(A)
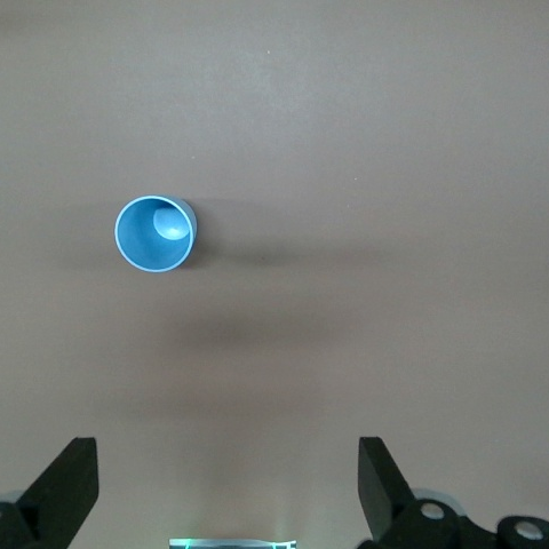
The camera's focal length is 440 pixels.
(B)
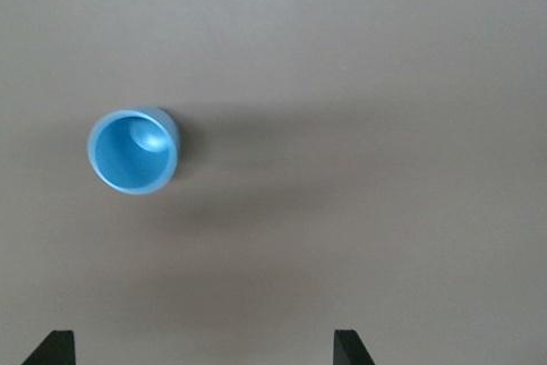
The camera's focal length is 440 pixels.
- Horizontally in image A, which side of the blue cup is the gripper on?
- Right.
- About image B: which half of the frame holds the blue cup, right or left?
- Left.
